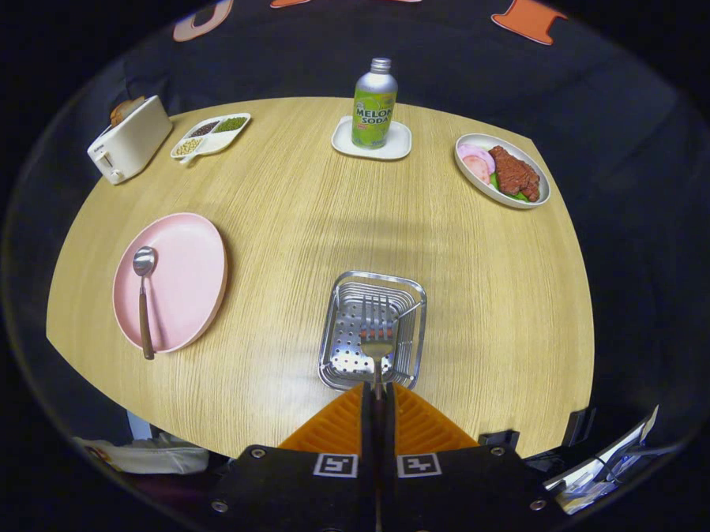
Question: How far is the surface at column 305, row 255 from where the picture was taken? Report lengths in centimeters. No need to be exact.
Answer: 32 cm

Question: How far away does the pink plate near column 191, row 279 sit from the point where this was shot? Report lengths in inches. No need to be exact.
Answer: 12 in

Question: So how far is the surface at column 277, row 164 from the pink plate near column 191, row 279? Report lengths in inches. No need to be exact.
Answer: 10 in

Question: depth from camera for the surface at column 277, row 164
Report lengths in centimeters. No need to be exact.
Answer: 39 cm

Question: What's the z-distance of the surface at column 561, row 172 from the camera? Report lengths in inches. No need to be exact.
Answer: 23 in

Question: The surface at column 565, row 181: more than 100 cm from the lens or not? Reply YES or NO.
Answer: NO

